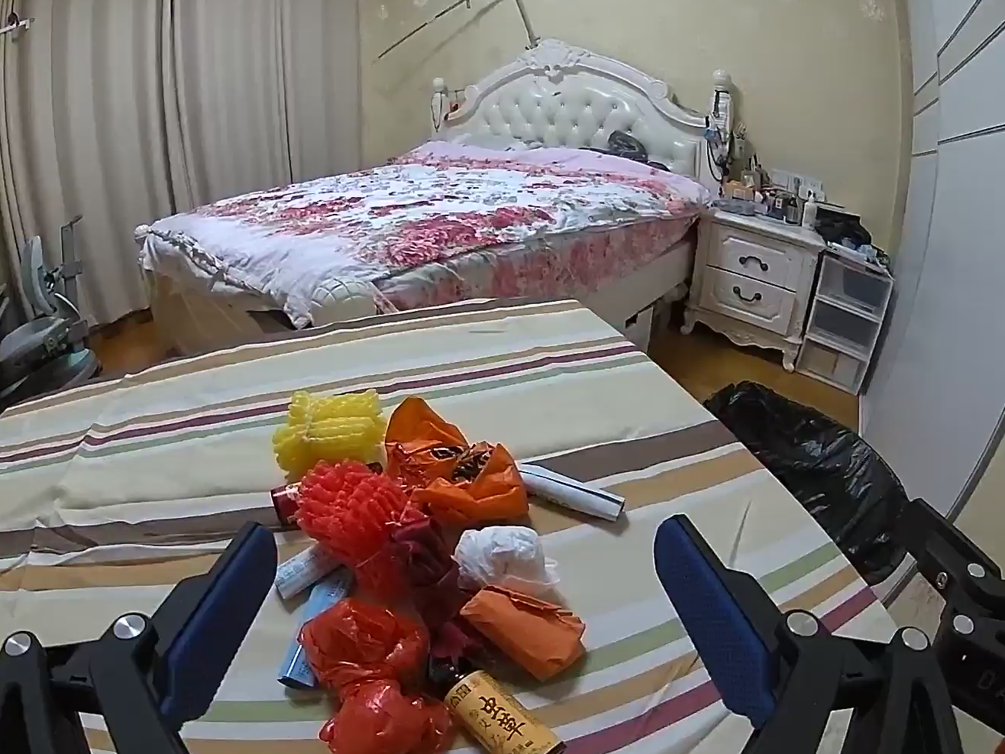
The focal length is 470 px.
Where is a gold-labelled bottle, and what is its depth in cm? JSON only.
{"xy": [502, 725], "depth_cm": 14.8}
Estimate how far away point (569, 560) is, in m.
0.240
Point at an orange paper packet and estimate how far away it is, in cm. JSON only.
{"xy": [540, 635], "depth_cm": 18.1}
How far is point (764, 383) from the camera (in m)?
1.535
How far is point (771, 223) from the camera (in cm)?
148.7
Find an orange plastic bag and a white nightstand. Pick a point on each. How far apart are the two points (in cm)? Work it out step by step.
Orange plastic bag: at (467, 483), depth ≈ 25.5 cm
White nightstand: at (756, 266), depth ≈ 153.5 cm
Gap in the image plane ≈ 127.3 cm
Depth gap = 153.5 - 25.5 = 128.0 cm
Straight-line distance = sqrt(gap in the image plane^2 + depth gap^2) = sqrt(127.3^2 + 128.0^2) = 180.5 cm
